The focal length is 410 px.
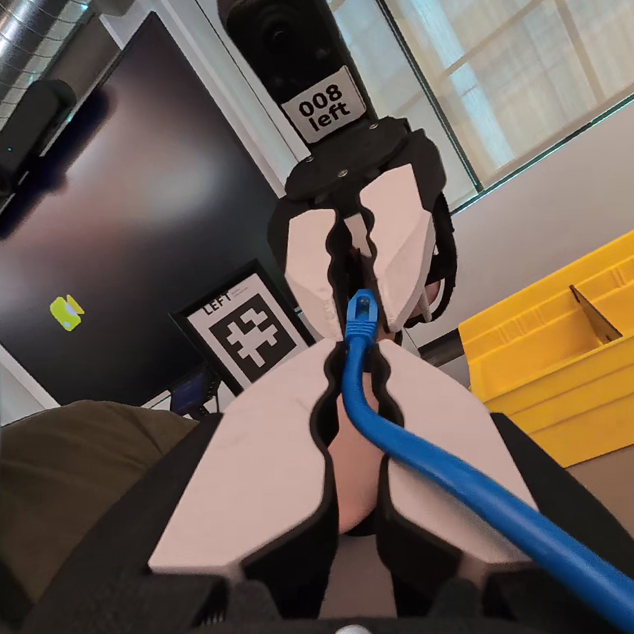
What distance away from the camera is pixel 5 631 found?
0.284m

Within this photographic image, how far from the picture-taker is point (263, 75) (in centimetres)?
22.1

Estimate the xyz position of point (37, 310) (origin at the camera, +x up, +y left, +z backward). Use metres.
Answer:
(0.000, 1.232, -2.009)

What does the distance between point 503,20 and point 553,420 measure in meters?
2.787

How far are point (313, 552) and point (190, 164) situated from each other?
162.1cm

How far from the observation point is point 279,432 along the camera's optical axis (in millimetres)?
89

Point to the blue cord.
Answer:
(480, 480)

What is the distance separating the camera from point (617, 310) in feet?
1.456

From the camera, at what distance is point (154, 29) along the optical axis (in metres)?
1.437

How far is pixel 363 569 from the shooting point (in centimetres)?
37.7

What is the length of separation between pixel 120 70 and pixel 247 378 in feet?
3.887

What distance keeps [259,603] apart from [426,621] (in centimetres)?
2.3

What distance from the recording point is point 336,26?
20.9 centimetres

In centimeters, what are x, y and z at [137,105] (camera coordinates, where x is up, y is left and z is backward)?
(67.5, 57.5, -153.3)

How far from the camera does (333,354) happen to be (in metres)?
0.117
